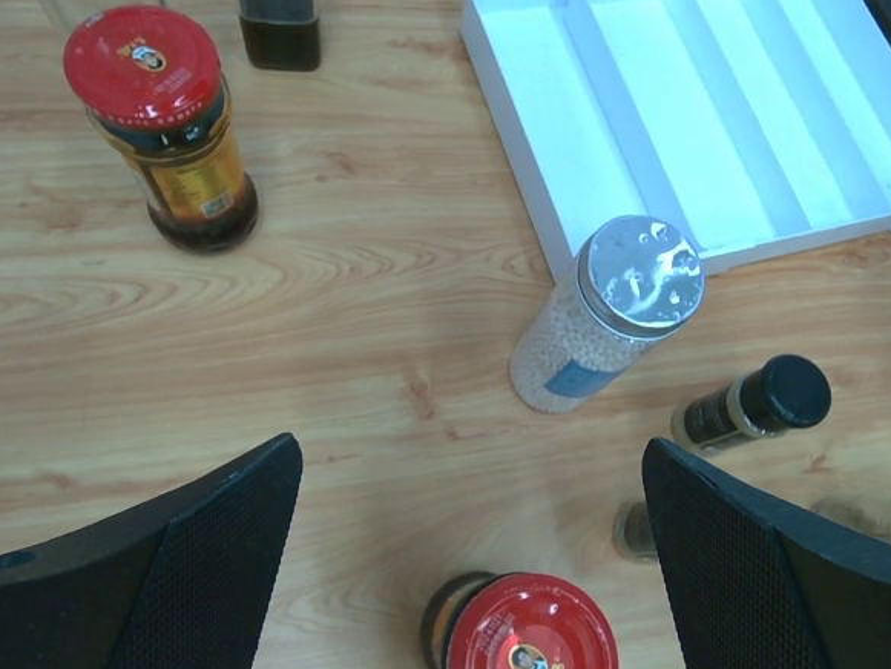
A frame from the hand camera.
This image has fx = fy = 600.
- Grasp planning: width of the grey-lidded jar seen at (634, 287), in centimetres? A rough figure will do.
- Around 5 cm, I'd say.
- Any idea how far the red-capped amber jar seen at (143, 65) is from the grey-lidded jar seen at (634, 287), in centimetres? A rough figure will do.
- Around 24 cm, point to point.
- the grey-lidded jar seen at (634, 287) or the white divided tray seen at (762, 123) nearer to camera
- Should be the grey-lidded jar.
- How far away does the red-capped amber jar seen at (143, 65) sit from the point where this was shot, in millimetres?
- The depth is 269 mm.
